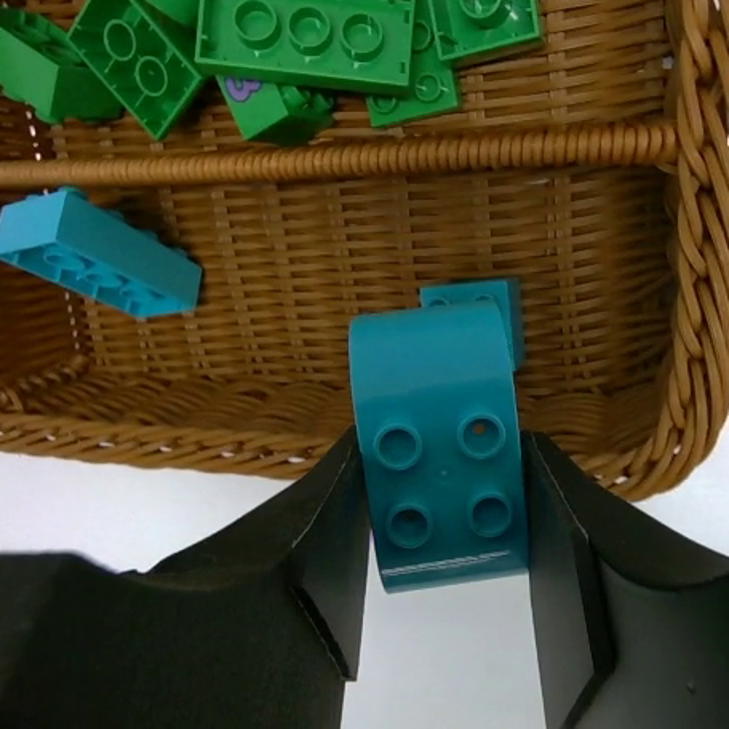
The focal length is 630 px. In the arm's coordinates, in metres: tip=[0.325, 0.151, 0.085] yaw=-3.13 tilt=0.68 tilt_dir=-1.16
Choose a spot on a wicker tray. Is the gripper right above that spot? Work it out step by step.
Wicker tray: pixel (584, 178)
Where the gripper would land: (447, 444)
Offset right in the picture ≈ 0.020 m
Offset up in the picture ≈ 0.064 m
Picture right, in the arm's axes = (cos(yaw), sin(yaw)) = (cos(-3.13), sin(-3.13)) = (-1.000, -0.012)
Picture up, in the arm's axes = (-sin(yaw), cos(yaw)) = (0.012, -1.000)
Move = offset right × picture right + offset up × picture up = 0.020 × (-1.000, -0.012) + 0.064 × (0.012, -1.000) = (-0.019, -0.064) m
New position = tip + move = (0.325, 0.151) + (-0.019, -0.064) = (0.306, 0.087) m
Length of the move = √((-0.019)² + (-0.064)²) = 0.067 m
Lined up (within 0.02 m)? 0.067 ≥ 0.02, so no
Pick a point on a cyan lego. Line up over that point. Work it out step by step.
Cyan lego: pixel (58, 237)
Where the gripper would land: (447, 444)
Offset right in the picture ≈ -0.141 m
Offset up in the picture ≈ 0.046 m
Picture right, in the arm's axes = (cos(yaw), sin(yaw)) = (cos(-3.13), sin(-3.13)) = (-1.000, -0.012)
Picture up, in the arm's axes = (-sin(yaw), cos(yaw)) = (0.012, -1.000)
Move = offset right × picture right + offset up × picture up = -0.141 × (-1.000, -0.012) + 0.046 × (0.012, -1.000) = (0.142, -0.044) m
New position = tip + move = (0.325, 0.151) + (0.142, -0.044) = (0.467, 0.107) m
Length of the move = √(0.142² + (-0.044)²) = 0.149 m
Lined up before the move (within 0.02 m)? 0.149 ≥ 0.02, so no
